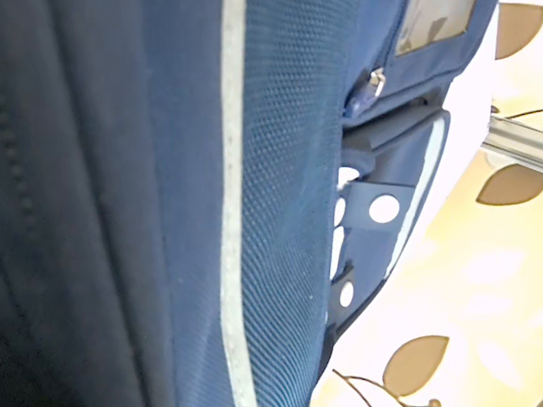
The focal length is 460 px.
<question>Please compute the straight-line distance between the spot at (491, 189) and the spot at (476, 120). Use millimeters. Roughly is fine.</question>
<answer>147 millimeters</answer>
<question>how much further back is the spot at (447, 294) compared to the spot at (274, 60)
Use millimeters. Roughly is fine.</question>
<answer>625 millimeters</answer>
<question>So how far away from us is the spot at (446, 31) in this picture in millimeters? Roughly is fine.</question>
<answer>281 millimeters</answer>
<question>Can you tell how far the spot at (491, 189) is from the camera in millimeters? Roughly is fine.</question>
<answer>767 millimeters</answer>
